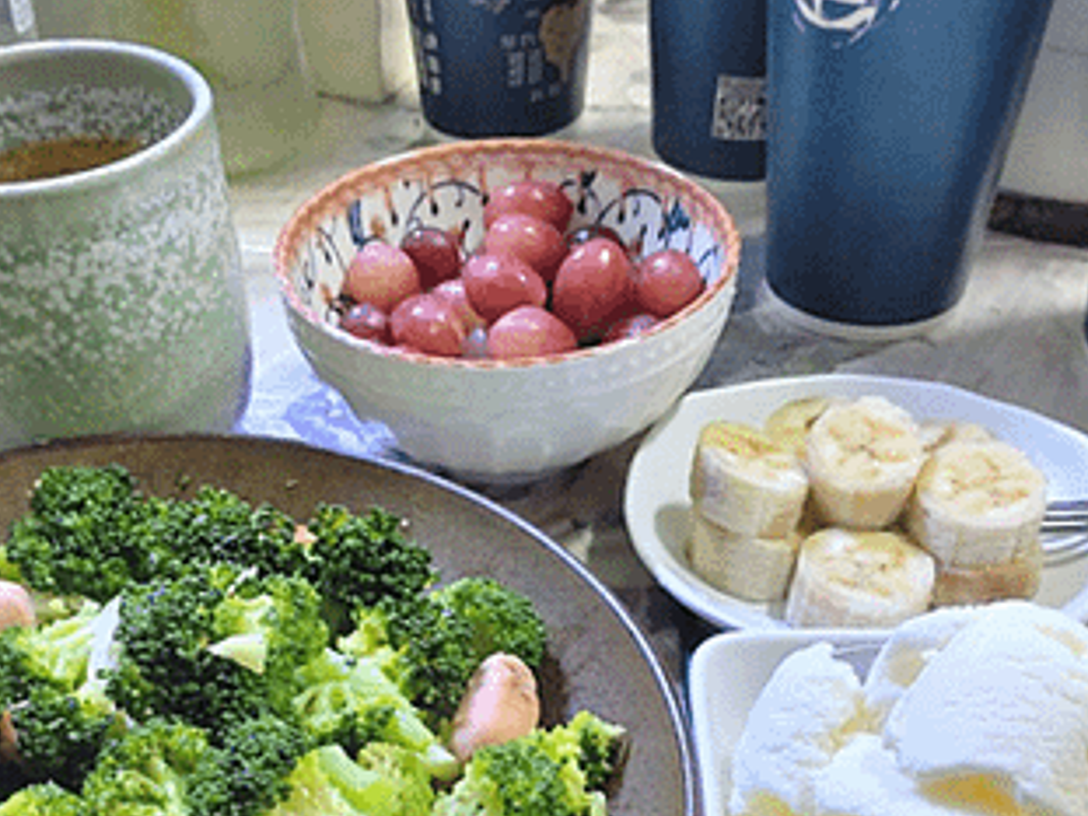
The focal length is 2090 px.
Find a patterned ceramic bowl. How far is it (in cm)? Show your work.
Position in the image: (505, 390)
Opposite edges: (288, 306), (729, 309)
Span in the image = √((729 − 288)² + (309 − 306)²) = 441 px
Real span ≈ 11.2 cm
Depth = focal length × real span ÷ span in the image = 2090 × 11.2 ÷ 441 = 53.1 cm
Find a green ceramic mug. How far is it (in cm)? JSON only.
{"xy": [61, 246], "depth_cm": 48.9}
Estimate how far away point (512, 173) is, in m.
0.602
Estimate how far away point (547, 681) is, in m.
0.453
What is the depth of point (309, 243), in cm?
56.8
